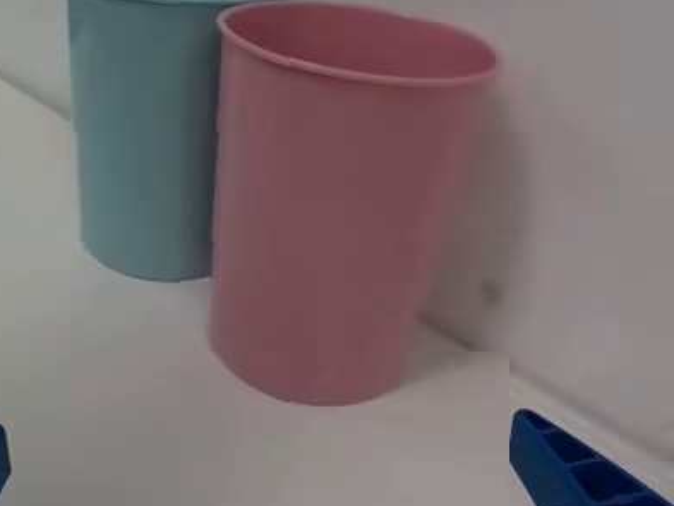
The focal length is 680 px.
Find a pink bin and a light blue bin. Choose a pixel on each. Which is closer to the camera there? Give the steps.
Pink bin: at (342, 206), depth ≈ 36.8 cm
Light blue bin: at (151, 120), depth ≈ 47.2 cm
Depths: 36.8 < 47.2
Closer: pink bin
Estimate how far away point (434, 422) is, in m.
0.441
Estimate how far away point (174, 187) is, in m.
0.501
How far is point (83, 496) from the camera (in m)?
0.366
